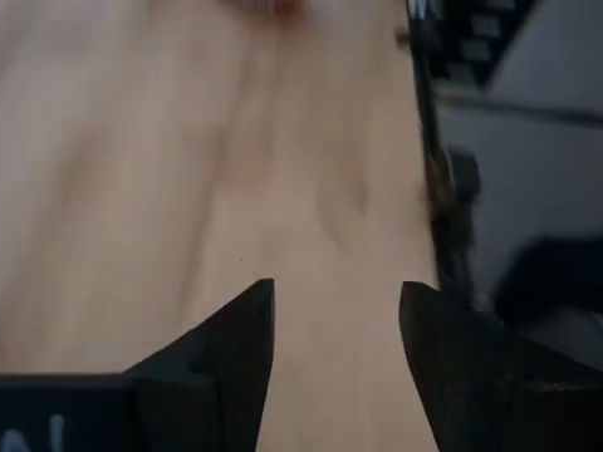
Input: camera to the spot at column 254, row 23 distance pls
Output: Close to 0.48 m.
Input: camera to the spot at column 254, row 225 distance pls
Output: Close to 0.36 m.
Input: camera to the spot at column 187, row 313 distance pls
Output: Close to 0.31 m.
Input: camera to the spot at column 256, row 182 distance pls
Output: Close to 0.38 m.
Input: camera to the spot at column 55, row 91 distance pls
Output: Close to 0.40 m.
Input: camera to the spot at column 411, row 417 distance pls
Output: Close to 0.29 m.
